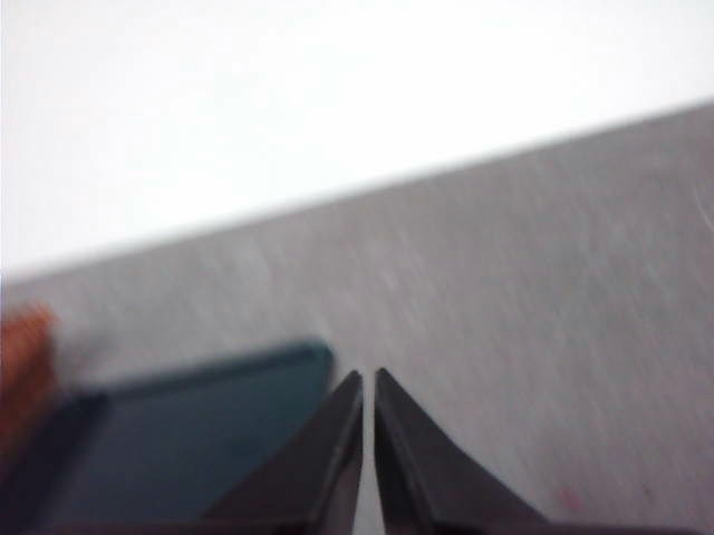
Quick check: fingertips to the plate @ (169, 447), along the approach axis, how far?
0.186m.
I'm trying to aim at the plate @ (169, 447) — tell me the sideways and up/down shift.
Left: 0.141m and down: 0.180m.
